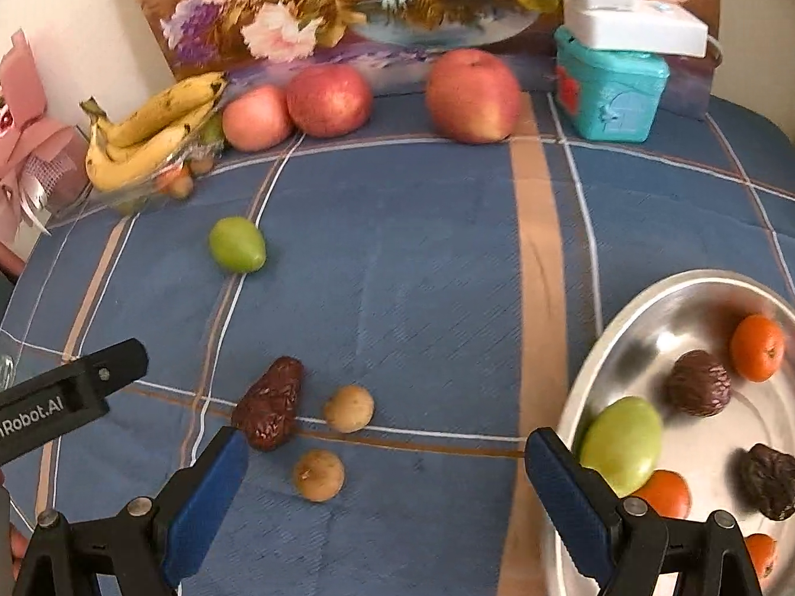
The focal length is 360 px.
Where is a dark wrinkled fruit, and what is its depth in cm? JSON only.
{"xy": [265, 414], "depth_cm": 17.8}
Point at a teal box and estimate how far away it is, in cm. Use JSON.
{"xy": [610, 91], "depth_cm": 18.4}
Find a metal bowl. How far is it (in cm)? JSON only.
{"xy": [692, 310], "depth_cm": 15.0}
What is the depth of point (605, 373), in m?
0.15
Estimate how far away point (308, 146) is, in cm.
29.9
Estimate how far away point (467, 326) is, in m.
0.20
